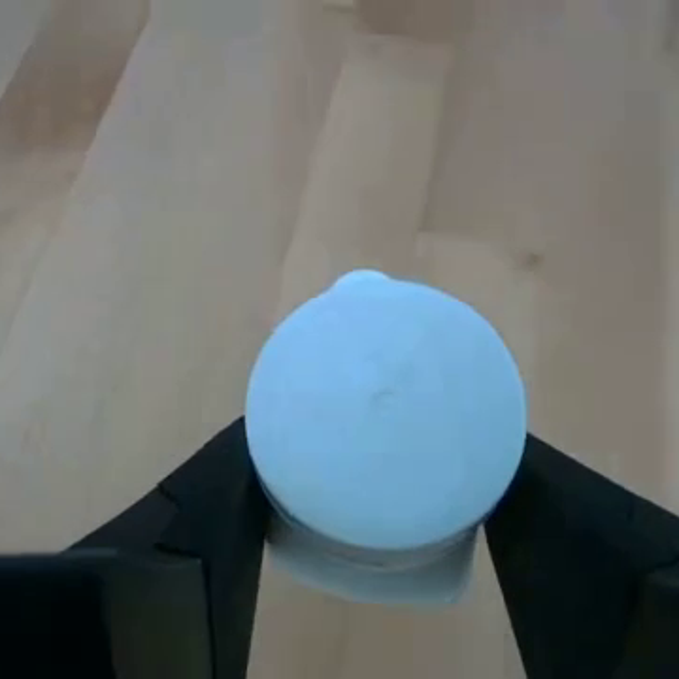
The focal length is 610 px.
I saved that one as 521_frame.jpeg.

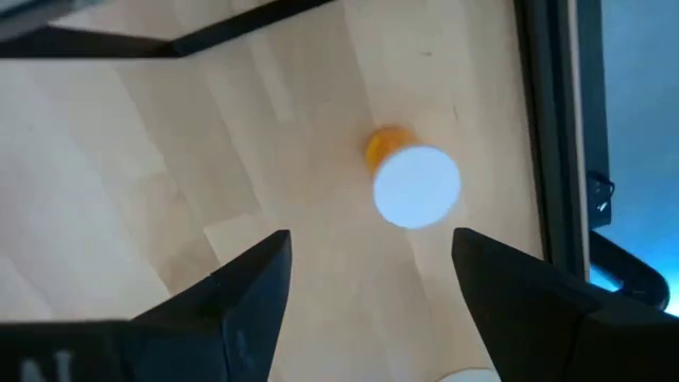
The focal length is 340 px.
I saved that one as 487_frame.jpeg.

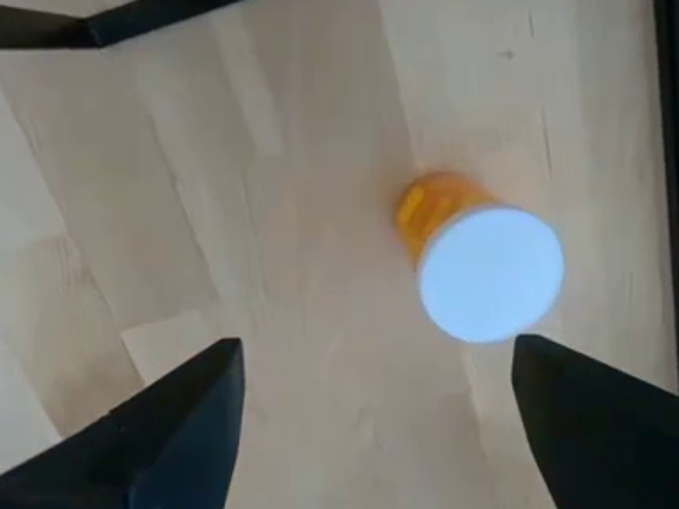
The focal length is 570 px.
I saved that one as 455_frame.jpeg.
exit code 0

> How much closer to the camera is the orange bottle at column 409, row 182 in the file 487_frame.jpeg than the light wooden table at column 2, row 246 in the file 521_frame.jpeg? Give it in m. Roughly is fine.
0.07 metres
